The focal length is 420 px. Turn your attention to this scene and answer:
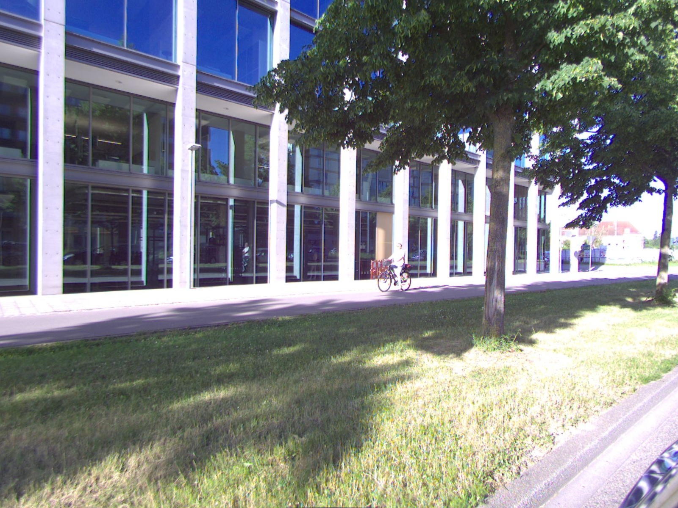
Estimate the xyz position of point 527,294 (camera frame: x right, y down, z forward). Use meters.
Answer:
(6.48, 1.33, 14.58)

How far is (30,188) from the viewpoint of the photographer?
14.0 metres

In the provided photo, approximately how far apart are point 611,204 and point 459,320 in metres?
8.72

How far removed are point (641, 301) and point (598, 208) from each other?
124 inches

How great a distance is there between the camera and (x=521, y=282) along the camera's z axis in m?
21.1

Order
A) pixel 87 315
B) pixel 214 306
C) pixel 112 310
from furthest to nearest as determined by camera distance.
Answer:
1. pixel 214 306
2. pixel 112 310
3. pixel 87 315

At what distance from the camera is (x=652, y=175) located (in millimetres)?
13436

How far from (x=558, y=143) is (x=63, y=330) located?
1436cm

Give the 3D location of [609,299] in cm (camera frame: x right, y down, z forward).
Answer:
(841, 137, 1322)

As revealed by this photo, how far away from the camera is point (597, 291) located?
51.3 ft

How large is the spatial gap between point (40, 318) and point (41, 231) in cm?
421

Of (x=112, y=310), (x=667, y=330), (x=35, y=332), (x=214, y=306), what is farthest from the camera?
(x=214, y=306)

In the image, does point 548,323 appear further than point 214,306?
No

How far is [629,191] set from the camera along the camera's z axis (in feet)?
49.9

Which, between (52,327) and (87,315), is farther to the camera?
(87,315)

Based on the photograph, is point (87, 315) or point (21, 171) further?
point (21, 171)

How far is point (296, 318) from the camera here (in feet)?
29.9

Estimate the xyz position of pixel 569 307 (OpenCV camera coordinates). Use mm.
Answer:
(6012, 1346, 11075)

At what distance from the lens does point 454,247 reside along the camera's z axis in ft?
90.7

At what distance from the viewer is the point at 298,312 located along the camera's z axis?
32.2ft

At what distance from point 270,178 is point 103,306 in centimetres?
830

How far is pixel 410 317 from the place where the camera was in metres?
9.12

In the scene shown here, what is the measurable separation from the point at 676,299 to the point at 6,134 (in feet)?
67.4
